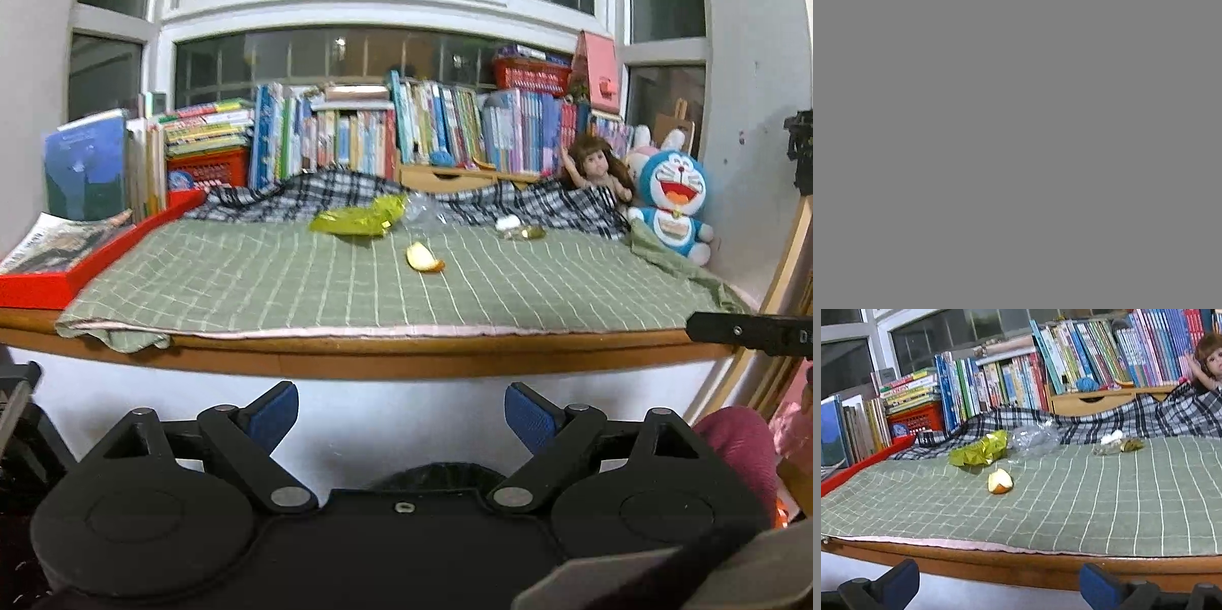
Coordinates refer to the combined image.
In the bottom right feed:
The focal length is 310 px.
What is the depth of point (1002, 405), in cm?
96.3
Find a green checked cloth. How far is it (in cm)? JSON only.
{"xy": [1130, 500], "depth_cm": 39.5}
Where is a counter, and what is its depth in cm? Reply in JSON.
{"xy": [1047, 570], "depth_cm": 36.0}
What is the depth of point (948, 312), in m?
1.144
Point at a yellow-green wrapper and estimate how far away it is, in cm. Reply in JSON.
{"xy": [981, 450], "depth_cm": 61.4}
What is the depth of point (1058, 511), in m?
0.414
